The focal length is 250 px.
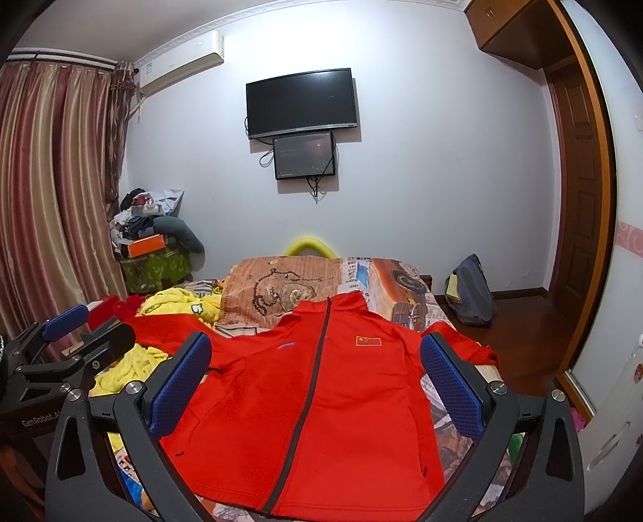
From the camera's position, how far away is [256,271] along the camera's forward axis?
906 mm

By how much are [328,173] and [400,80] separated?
33.72 inches

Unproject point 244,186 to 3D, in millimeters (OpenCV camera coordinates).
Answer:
(-487, -563, 1648)

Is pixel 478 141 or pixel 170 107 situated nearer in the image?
pixel 478 141

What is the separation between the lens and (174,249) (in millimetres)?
1680

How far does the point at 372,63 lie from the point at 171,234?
1.86 metres

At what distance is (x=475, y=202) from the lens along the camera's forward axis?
142.8cm

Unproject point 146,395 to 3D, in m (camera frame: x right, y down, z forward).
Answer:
(-0.057, 0.044, 0.062)

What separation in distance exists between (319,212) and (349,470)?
153.5 centimetres

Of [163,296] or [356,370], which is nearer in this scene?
[356,370]

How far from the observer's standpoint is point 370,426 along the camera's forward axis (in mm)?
308

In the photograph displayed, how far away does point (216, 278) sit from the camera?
192.7cm

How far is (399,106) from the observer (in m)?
1.31

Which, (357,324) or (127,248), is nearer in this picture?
(357,324)

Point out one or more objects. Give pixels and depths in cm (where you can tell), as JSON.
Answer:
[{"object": "bed", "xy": [405, 282], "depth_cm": 88.7}, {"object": "bag", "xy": [472, 290], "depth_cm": 138.1}, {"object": "curtain", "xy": [52, 193]}]

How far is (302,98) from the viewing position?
52.16 inches

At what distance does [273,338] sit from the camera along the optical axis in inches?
28.50

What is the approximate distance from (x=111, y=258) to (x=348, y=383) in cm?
191.2
